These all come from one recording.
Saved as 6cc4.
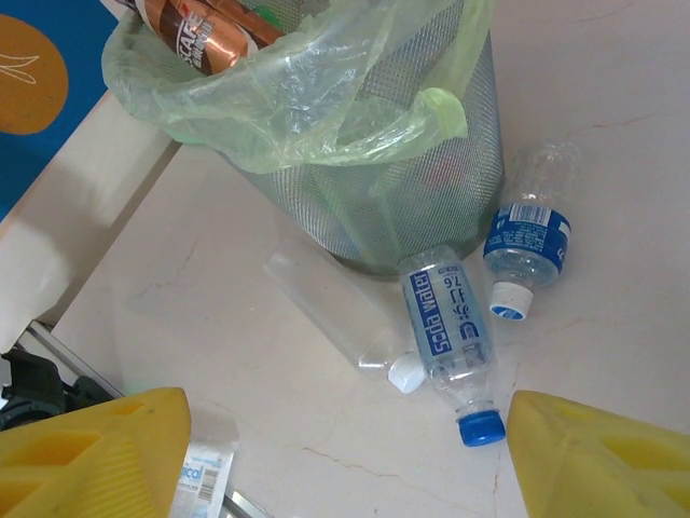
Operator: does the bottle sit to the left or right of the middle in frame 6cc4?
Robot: right
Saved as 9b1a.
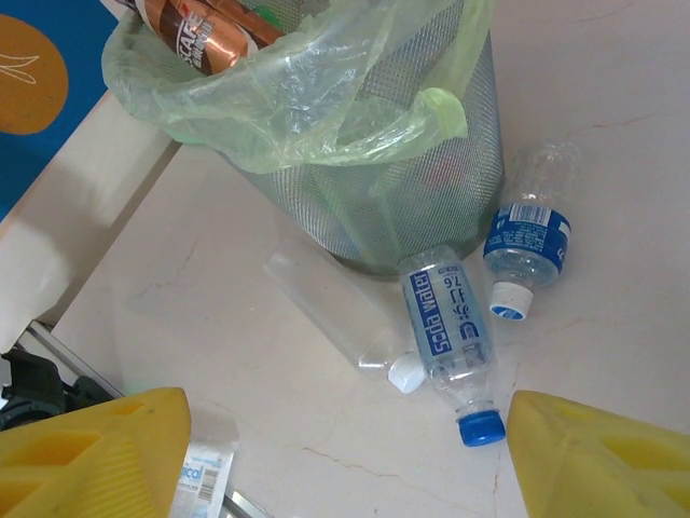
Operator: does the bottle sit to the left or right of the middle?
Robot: right
